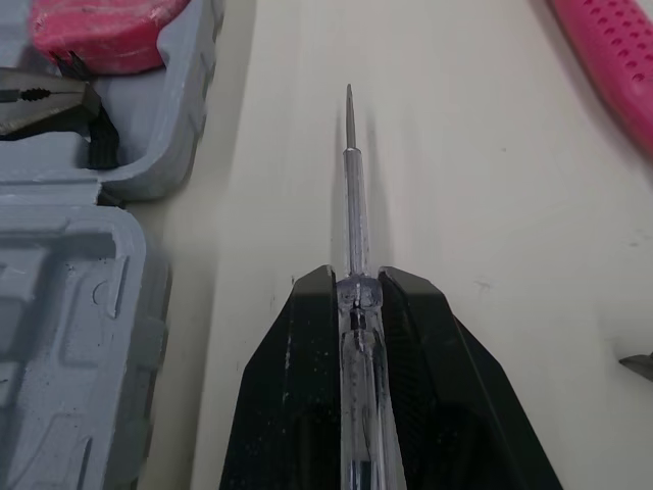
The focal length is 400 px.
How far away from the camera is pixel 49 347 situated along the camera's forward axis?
106 mm

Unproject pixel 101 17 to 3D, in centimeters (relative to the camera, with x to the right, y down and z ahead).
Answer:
(-7.4, -7.6, 13.0)

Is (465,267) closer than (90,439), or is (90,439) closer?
(90,439)

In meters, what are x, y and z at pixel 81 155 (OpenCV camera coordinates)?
(-0.074, -0.028, 0.119)

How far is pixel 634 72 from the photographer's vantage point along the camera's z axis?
0.117m

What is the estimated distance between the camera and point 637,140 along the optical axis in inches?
4.79

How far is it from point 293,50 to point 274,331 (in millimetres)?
116

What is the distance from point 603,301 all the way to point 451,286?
0.041m

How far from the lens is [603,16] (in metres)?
0.126

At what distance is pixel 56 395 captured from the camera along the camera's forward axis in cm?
10.2

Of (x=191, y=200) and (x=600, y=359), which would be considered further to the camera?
(x=191, y=200)

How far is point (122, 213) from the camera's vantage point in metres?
0.104

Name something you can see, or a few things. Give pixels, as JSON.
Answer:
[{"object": "thin clear-handled screwdriver", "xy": [351, 184]}]

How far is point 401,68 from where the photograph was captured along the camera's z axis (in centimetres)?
14.0

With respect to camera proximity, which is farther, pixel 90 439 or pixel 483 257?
pixel 483 257

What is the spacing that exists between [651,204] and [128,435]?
6.05 inches

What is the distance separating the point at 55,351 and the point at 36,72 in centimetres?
9.4

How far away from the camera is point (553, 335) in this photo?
0.347 ft
